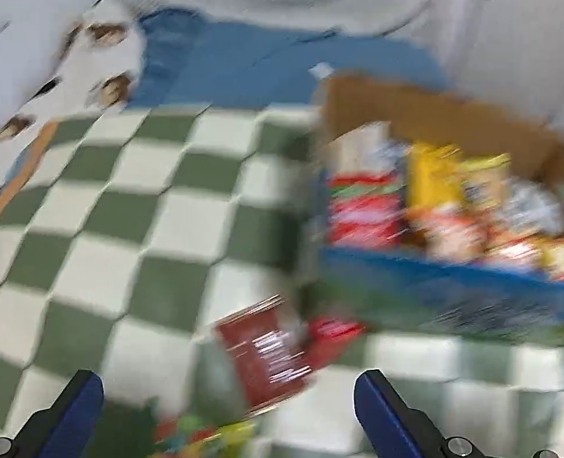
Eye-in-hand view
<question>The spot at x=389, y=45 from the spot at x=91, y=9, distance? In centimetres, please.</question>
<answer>123.4 cm</answer>
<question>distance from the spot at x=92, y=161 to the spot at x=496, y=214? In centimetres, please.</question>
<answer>46.0 cm</answer>
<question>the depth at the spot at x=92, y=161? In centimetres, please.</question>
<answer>39.6 cm</answer>
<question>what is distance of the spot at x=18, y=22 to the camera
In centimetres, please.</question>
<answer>78.0 cm</answer>
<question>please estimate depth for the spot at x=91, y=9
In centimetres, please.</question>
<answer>106.8 cm</answer>
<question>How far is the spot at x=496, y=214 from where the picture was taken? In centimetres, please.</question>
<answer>30.5 cm</answer>
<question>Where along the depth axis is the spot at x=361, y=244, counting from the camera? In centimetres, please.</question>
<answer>30.9 cm</answer>
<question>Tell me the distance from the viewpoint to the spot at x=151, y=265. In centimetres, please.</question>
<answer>32.1 cm</answer>
